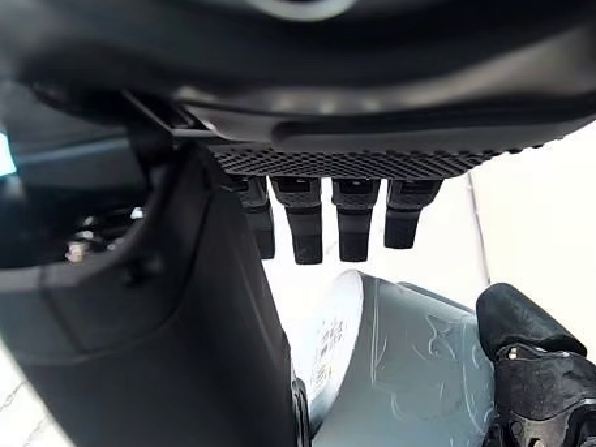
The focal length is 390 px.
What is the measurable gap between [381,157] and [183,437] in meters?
0.062

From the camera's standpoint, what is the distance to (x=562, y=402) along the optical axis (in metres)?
0.099

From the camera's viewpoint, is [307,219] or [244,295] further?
[307,219]

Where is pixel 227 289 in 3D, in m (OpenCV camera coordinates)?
(-0.011, 0.011, 0.065)

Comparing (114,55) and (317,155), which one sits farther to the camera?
(317,155)

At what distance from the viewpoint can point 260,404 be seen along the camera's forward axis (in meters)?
0.076

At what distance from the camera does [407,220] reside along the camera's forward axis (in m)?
0.150

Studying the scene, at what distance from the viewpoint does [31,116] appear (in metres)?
0.053

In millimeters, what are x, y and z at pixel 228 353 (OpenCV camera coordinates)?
(-11, 22, 67)

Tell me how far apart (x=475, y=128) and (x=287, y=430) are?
7.2 centimetres

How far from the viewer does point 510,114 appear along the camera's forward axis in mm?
56

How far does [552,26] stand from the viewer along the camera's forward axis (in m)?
0.045

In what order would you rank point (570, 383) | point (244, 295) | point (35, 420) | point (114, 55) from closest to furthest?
1. point (114, 55)
2. point (244, 295)
3. point (570, 383)
4. point (35, 420)

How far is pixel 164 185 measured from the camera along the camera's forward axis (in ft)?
0.187

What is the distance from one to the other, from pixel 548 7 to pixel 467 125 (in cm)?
1.8

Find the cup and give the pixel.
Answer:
(403, 398)

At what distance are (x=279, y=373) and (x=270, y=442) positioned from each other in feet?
0.044

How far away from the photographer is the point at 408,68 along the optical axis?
4.9 cm
